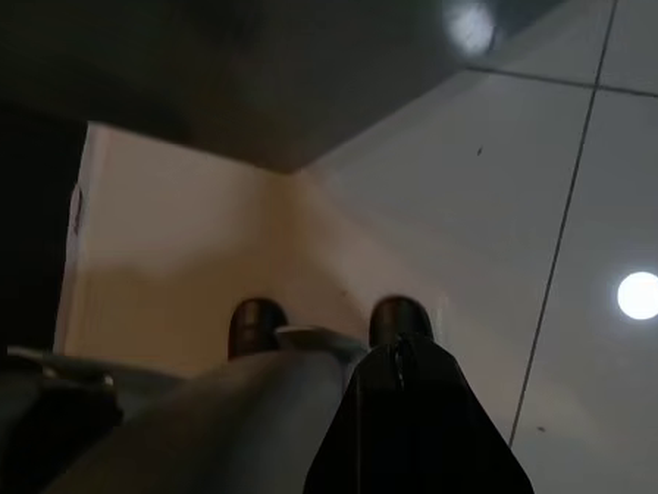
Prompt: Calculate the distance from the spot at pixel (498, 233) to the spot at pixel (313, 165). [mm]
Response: about 207 mm

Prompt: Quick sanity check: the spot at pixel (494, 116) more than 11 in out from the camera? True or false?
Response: true

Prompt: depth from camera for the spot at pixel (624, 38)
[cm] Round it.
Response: about 57 cm

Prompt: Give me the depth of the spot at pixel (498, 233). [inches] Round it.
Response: about 23 in

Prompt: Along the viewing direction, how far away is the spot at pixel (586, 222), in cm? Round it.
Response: about 58 cm

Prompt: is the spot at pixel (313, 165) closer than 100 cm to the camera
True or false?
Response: true

